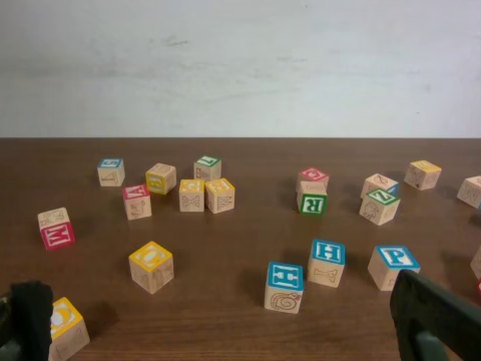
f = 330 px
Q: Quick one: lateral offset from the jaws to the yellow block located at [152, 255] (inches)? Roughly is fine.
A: 2 in left
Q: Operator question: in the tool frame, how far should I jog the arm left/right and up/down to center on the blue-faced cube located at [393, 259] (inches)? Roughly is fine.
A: 7 in right, then 5 in down
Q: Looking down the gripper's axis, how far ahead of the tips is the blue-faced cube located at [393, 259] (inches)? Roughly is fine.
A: around 7 in
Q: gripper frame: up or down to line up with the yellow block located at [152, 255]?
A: down
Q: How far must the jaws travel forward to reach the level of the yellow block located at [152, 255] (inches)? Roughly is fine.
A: around 7 in
